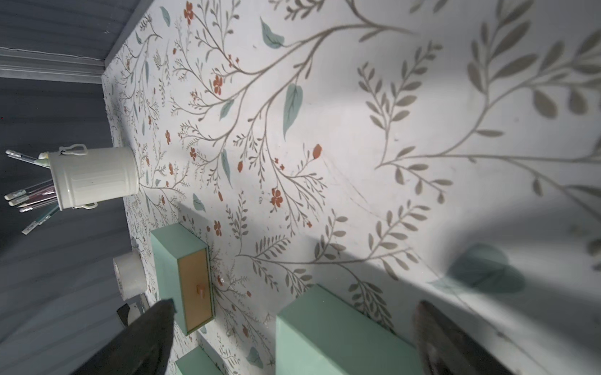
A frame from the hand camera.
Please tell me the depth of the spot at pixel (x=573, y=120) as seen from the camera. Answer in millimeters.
about 72 mm
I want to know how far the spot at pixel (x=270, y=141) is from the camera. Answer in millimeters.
about 169 mm
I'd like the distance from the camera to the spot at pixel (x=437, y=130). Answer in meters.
about 0.096 m
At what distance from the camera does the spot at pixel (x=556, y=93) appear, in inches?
about 2.9 in
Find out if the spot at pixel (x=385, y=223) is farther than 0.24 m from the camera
no
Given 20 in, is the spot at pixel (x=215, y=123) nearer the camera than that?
yes
